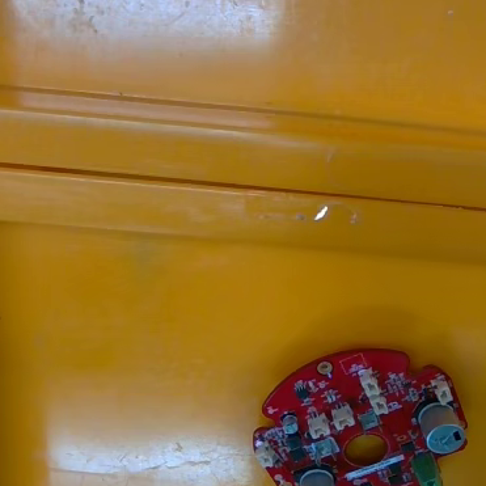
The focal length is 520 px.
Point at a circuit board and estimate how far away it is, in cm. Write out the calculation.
Position in the image: (316, 415)
Opposite edges: (254, 450), (460, 406)
Span in pixels = sqrt((460 - 254)^2 + (450 - 406)^2) = 211 px
Physical span ≈ 9.2 cm
Distance = focal length * physical span / span in pixels = 520 * 9.2 / 211 = 22.7 cm
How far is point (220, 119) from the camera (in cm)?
18.1
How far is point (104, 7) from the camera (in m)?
0.18
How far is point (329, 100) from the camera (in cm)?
19.1
